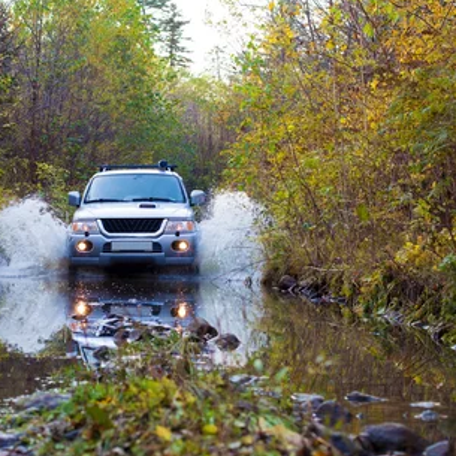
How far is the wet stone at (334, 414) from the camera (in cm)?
541.8
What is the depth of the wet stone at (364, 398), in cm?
616.4
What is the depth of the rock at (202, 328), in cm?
903.9
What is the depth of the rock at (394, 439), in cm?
472.7
